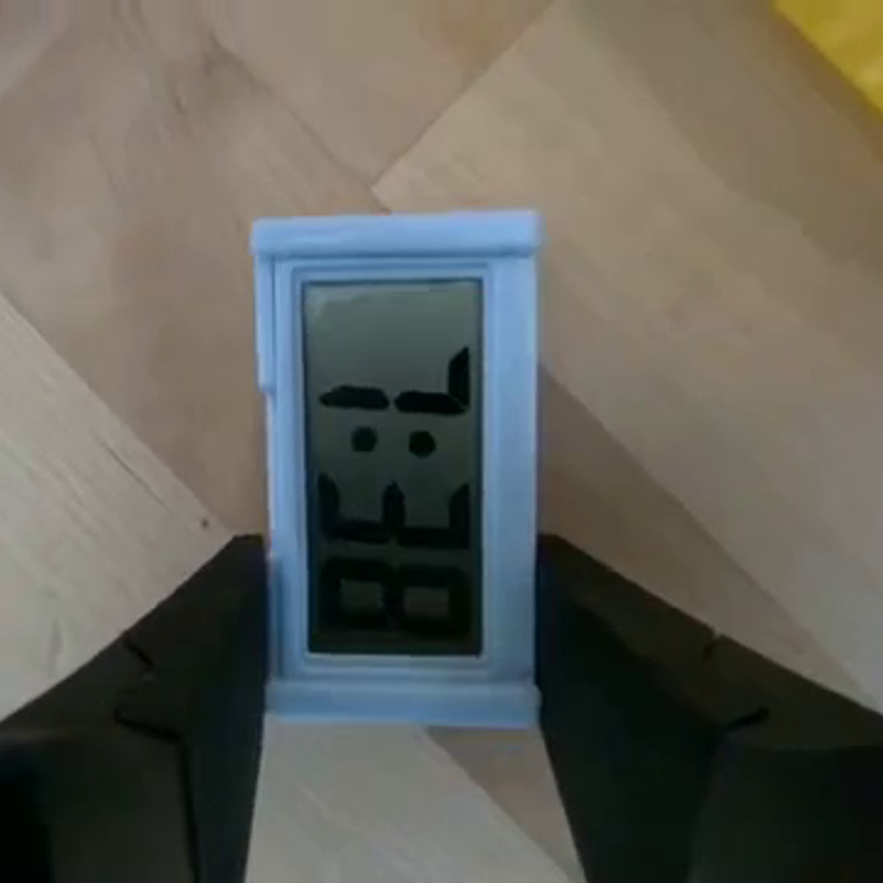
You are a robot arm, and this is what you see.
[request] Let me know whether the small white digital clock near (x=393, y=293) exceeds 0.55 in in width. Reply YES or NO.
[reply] YES
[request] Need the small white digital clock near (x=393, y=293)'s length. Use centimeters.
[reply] 5.7 cm
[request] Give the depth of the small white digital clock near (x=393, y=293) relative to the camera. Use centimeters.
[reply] 8.8 cm
